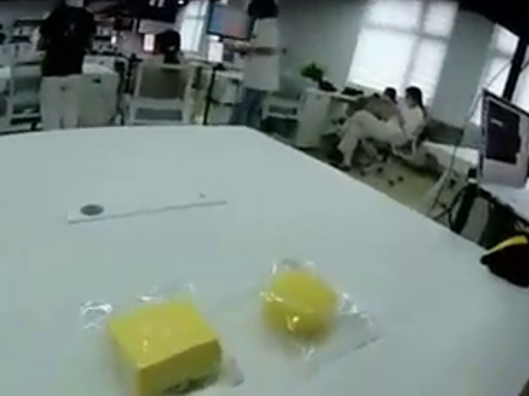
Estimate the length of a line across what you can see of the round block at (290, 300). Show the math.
Real size: about 8.8 cm
Endpoints: (266, 288), (333, 322)
Apparent size = sqrt((333 - 266)^2 + (322 - 288)^2) = 75 px
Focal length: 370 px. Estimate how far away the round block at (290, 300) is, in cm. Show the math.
Depth = focal length * real size / apparent size = 370 * 8.8 / 75 = 43.4 cm
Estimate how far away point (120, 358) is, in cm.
26.9
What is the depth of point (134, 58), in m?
2.70
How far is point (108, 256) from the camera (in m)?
0.43
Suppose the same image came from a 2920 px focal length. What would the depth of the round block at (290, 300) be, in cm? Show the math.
Depth = focal length * real size / apparent size = 2920 * 8.8 / 75 = 342.6 cm
